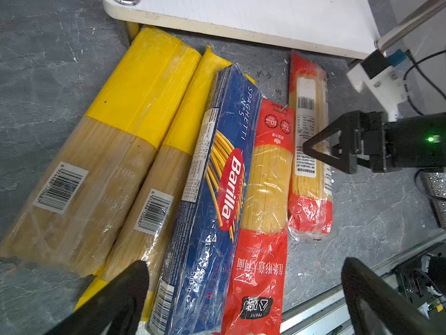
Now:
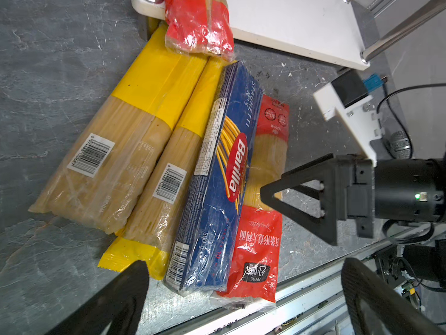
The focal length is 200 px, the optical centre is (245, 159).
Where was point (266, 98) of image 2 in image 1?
[266, 103]
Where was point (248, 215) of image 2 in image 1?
[246, 240]
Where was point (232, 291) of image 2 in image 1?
[229, 331]
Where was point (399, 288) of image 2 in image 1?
[425, 305]
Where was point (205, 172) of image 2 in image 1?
[193, 198]
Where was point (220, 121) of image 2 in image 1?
[210, 136]
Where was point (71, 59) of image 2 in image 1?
[43, 76]
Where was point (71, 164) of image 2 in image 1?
[37, 200]
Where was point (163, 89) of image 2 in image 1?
[145, 103]
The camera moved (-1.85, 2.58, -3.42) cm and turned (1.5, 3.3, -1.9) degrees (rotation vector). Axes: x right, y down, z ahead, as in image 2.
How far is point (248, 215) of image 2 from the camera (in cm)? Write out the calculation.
Match in image 1: (246, 240)
Lens distortion: small, but non-square pixels can throw off triangulation
Depth by eye ≈ 26.6 cm
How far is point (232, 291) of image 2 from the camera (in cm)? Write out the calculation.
Match in image 1: (229, 331)
Lens distortion: small, but non-square pixels can throw off triangulation
Depth by eye ≈ 23.6 cm
